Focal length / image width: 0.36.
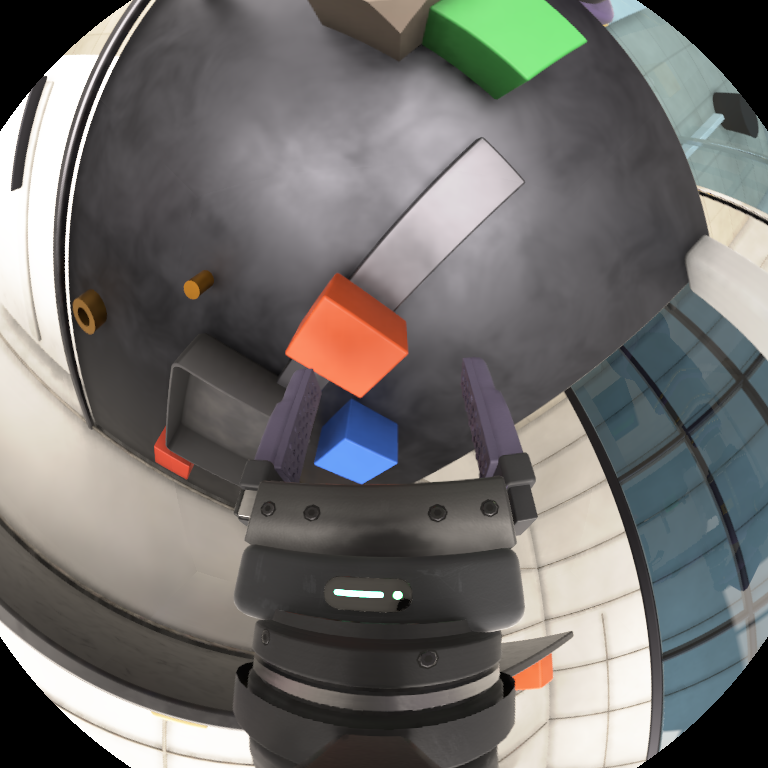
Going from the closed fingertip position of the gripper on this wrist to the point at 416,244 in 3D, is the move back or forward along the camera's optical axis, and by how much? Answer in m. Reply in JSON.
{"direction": "forward", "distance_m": 0.028}

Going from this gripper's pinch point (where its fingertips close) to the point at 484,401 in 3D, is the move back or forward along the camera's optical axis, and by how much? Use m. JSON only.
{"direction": "back", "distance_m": 0.031}

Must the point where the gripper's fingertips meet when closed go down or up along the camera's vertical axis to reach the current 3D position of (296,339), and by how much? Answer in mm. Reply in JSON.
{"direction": "up", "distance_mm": 23}

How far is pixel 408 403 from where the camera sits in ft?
0.886

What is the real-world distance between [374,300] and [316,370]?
0.059m

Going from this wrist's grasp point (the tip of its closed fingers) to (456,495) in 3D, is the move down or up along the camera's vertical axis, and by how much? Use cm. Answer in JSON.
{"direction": "down", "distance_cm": 3.2}

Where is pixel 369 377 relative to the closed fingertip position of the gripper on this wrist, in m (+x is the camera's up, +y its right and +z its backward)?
(0.000, -0.011, -0.045)

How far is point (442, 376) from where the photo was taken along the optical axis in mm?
246

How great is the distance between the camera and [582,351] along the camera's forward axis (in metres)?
0.218

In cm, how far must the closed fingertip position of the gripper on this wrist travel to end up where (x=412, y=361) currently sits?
10.9

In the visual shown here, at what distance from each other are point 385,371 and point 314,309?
0.058m

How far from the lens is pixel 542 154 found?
0.378ft

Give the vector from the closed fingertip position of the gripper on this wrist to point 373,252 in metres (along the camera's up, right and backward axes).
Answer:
(0.080, -0.009, -0.033)

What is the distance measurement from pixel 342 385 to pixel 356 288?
6.4 cm

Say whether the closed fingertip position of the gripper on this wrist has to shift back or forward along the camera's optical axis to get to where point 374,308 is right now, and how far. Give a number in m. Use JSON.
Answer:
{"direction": "forward", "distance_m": 0.038}

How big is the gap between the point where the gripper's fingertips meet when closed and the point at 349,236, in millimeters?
104

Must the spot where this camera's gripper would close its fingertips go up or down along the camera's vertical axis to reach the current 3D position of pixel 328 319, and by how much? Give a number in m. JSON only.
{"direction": "up", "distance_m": 0.032}

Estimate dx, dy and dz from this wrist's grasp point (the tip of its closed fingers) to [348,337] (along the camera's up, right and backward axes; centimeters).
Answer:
(2.3, -2.2, -2.5)

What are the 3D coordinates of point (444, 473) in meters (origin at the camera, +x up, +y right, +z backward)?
(-0.360, 0.243, -1.058)

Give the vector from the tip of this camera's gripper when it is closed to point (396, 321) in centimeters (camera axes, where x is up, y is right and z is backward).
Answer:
(3.7, 0.6, -4.8)
